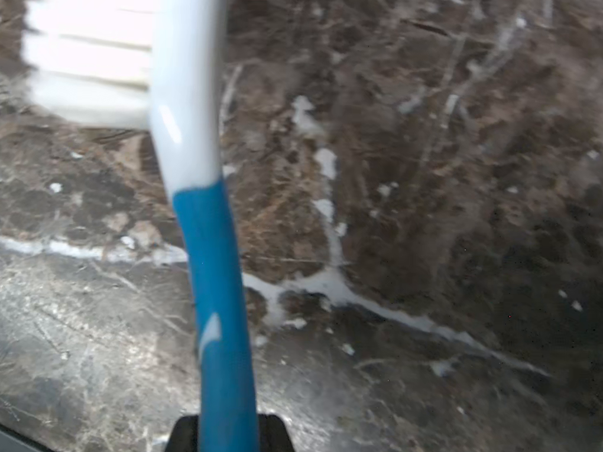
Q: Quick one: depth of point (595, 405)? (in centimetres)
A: 20.2 cm.
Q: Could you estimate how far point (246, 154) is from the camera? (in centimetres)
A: 17.1 cm.
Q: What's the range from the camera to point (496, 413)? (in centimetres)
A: 19.4 cm.
